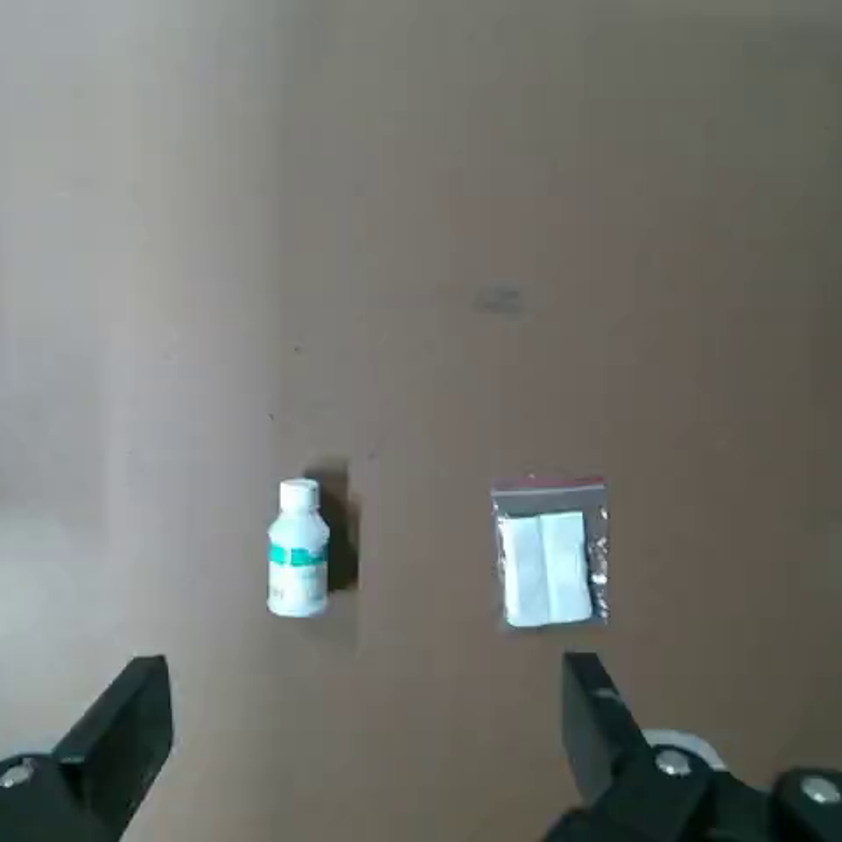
[request] In the direction the fingers point, how far is the small bottle ahead of the jaws?
[reply] 13.6 inches
[request] In the left-right direction, how far is the small bottle from the fingers?
[reply] Left by 2.9 inches
